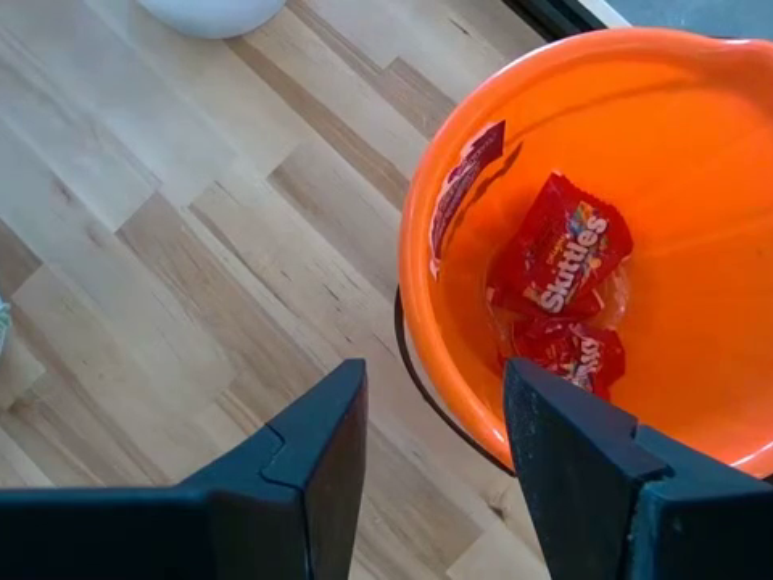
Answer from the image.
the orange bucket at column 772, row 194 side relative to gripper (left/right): right
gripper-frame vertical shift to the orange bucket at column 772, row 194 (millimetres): 19 up
